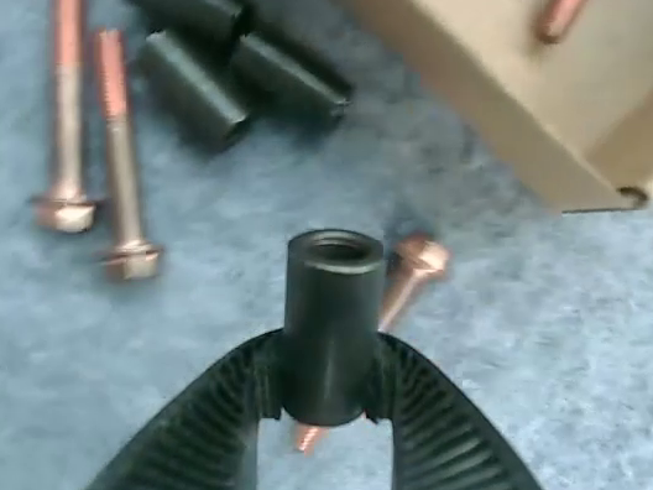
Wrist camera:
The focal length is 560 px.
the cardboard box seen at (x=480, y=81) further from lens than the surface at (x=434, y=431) Yep.
